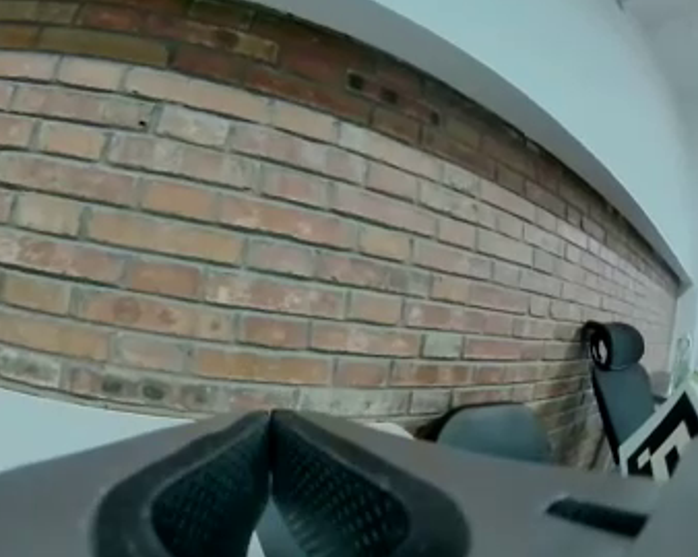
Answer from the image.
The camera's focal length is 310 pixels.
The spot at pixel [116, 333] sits 13.8 inches from the camera.
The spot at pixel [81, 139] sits 12.1 inches from the camera.
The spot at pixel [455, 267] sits 25.4 inches from the camera.
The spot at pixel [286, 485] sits 3.8 inches from the camera.
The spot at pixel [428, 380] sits 24.7 inches from the camera.
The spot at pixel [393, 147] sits 22.0 inches from the camera.
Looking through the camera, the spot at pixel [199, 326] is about 16.1 inches away.
